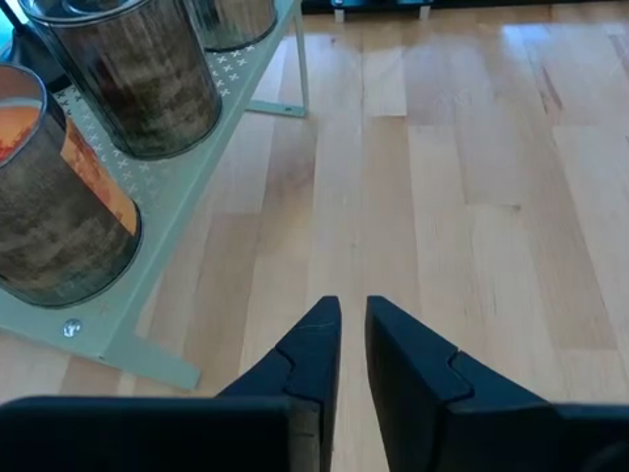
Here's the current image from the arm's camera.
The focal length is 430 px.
point (28, 359) or point (8, 299) nearer to camera Answer: point (8, 299)
point (157, 137) or point (328, 101) nearer to camera Answer: point (157, 137)
Looking at this photo, what's the depth of point (600, 123) (cm)? Number only. Answer: 42.4
How much distance separates the camera from point (290, 130) (cm)? Number only. Answer: 45.3
For this image, determine the depth of point (258, 123). I need it in cm. Number only. Answer: 46.2
Between point (8, 299) and point (328, 101), how far is it (cm)? Number only. Answer: 35.8
